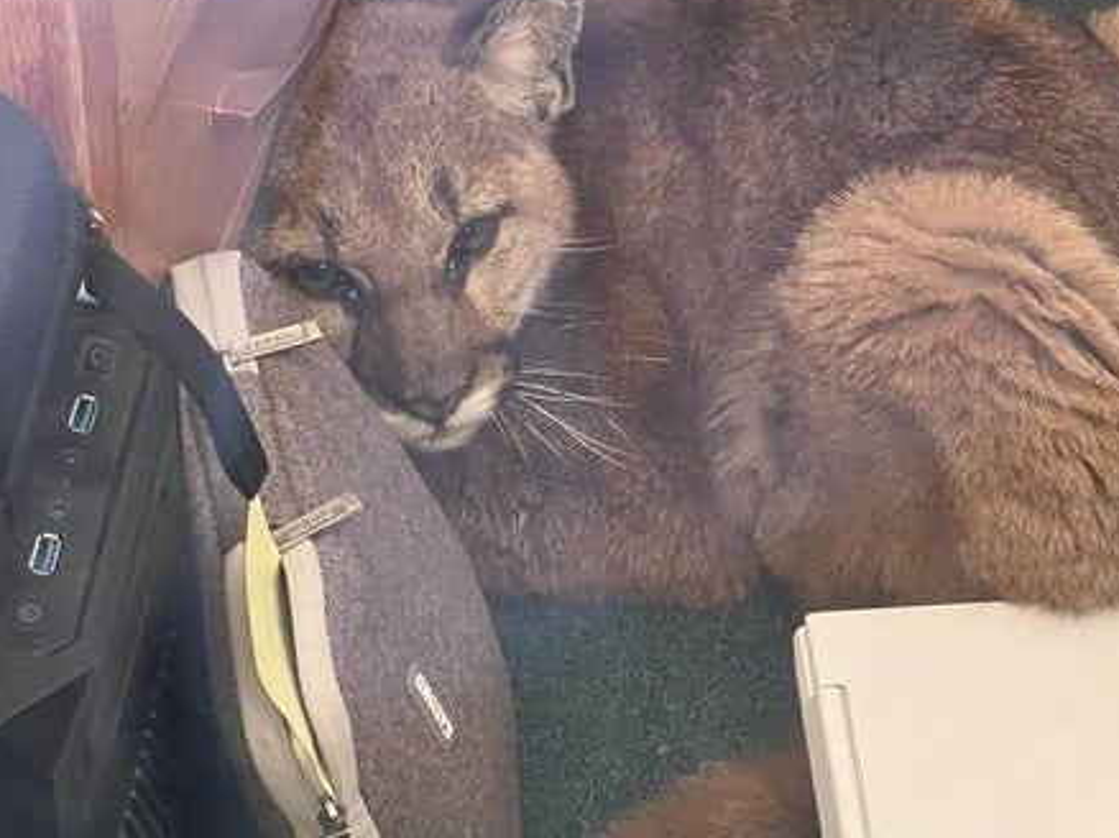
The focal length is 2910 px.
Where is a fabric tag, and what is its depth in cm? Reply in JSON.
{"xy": [272, 343], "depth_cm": 117.8}
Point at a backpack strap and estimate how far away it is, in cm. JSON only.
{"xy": [182, 361], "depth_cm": 102.3}
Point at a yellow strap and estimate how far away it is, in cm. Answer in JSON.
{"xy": [277, 637], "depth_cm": 108.2}
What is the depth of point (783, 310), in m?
1.314
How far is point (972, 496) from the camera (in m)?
1.238
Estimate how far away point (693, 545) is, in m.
1.335
